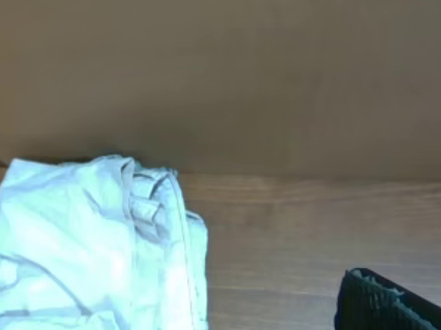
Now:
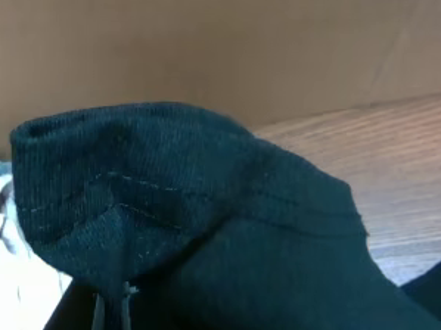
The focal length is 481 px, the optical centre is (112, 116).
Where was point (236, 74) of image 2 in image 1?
[384, 124]
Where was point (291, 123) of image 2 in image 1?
[408, 184]
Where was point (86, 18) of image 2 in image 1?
[286, 49]
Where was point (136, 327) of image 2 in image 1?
on the gripper
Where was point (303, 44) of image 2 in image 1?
out of view
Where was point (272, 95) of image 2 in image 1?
[406, 151]
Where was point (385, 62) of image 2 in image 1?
out of view
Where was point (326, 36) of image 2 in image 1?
out of view
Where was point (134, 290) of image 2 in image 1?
on the gripper
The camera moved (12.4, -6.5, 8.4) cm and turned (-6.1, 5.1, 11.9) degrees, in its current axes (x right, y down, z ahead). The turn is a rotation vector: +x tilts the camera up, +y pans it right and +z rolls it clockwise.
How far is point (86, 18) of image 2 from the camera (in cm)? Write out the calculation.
Same point in image 1: (286, 49)
Lens distortion: small
Without the rotation = (286, 49) rotated by (6.1, -5.1, -11.9) degrees = (220, -32)
Parallax in x = 220 - 86 = 134 px
Pixels from centre = 220 - 112 = 108 px
Depth = (focal length · move right - pixels from centre · move ahead) / parallax = (481 · 12.4 - 108 · 8.4) / 134 = (5964.4 - 907.2) / 134 = 5057.2 / 134 = 37.7 cm
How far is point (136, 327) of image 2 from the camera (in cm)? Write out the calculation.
Same point in image 1: it moves with the camera, so can't triangulate
Estimated depth ≈ 6.6 cm
